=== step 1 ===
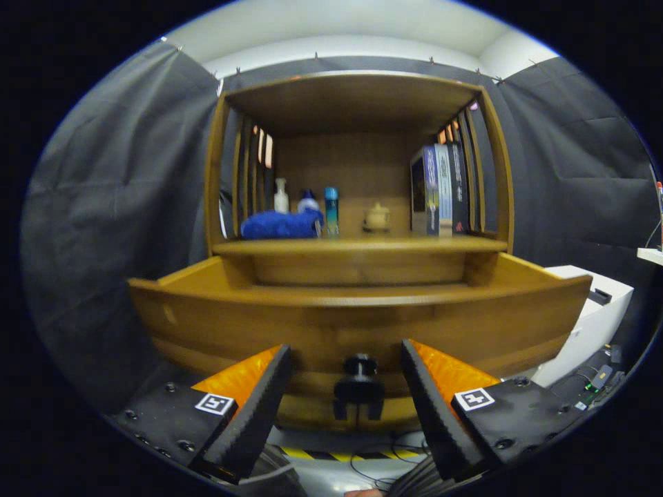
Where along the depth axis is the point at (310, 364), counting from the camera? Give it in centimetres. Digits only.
15.7
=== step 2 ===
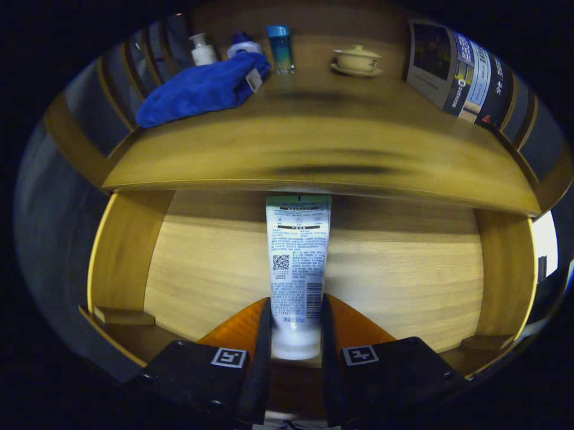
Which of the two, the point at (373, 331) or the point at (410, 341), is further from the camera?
point at (373, 331)
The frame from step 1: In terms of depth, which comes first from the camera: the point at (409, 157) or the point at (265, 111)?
point at (265, 111)
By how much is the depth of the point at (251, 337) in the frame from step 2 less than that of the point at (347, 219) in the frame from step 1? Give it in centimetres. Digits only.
64.5
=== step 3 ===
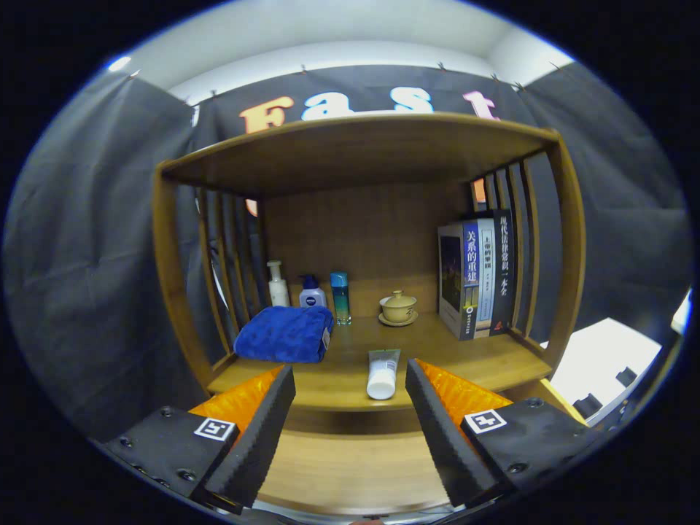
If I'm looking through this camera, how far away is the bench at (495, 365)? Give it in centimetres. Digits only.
30.8
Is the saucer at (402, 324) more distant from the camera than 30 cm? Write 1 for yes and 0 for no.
1
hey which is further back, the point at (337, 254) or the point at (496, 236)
point at (337, 254)
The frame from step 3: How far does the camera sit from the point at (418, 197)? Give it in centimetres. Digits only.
56.9
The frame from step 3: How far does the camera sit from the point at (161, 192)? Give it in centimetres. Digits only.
25.1
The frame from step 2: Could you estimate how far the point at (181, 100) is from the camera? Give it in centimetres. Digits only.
19.0
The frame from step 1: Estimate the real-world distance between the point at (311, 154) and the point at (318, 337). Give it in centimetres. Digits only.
71.9
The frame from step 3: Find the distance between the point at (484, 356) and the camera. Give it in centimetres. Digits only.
34.1
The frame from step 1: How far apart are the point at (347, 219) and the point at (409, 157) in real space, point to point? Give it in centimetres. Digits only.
32.5
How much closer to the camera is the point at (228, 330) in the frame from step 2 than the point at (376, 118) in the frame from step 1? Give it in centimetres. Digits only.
46.4
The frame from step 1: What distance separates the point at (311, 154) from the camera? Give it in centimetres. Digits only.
71.5
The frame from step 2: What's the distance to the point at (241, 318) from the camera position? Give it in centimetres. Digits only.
10.5
